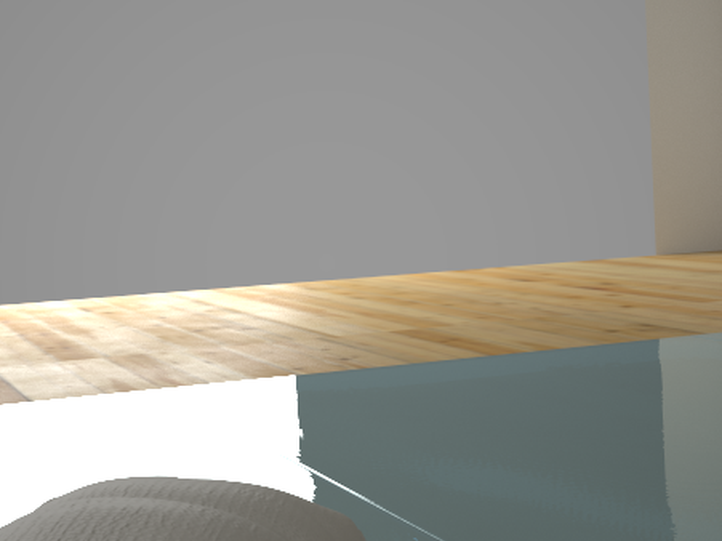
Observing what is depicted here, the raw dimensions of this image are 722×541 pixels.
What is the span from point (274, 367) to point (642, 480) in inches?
60.4

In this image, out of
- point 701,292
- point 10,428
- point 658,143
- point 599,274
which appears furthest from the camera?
point 658,143

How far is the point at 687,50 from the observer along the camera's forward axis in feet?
22.4

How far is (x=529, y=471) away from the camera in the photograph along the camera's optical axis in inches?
87.7

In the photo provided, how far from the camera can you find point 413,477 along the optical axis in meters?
2.22

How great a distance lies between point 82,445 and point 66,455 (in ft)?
0.28

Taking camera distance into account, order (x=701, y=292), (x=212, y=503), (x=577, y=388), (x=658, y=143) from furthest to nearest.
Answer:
1. (x=658, y=143)
2. (x=701, y=292)
3. (x=577, y=388)
4. (x=212, y=503)

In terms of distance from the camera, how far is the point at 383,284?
19.2ft

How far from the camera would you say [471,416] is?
8.92 ft

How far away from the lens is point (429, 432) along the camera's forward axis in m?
2.58

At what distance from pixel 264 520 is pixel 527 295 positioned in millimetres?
4722

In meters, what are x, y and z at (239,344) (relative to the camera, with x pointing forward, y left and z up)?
(4.01, 0.34, -0.21)

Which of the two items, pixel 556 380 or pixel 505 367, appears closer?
pixel 556 380

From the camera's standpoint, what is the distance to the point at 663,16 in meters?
6.76

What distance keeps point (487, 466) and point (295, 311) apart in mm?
2665

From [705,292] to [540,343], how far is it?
1374mm

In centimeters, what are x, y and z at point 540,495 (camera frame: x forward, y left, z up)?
(207, -26, -32)

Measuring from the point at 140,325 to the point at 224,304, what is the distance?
2.12ft

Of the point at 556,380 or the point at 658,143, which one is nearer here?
the point at 556,380

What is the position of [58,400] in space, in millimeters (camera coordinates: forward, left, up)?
(3136, 668, -287)

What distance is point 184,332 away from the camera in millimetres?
4403

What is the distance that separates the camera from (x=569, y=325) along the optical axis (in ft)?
13.5

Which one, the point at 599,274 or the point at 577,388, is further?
the point at 599,274
